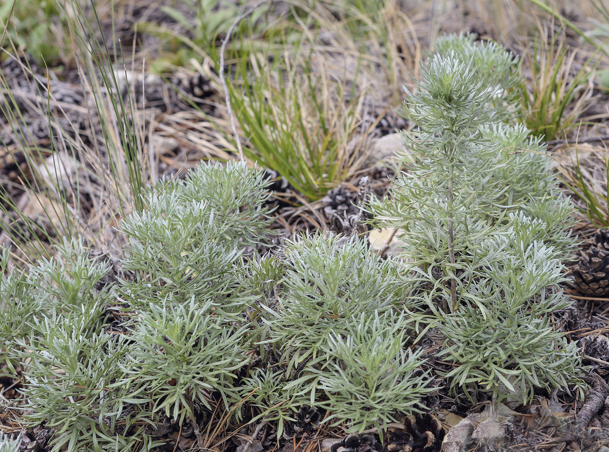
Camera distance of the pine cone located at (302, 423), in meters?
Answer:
0.496 m
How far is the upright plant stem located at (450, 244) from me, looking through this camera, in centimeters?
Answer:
47.8 cm
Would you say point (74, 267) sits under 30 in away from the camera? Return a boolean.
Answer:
true
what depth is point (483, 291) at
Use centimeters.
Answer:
47.3 cm
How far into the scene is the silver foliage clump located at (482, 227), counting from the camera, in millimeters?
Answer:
517 mm
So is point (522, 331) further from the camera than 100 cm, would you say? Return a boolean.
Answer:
false
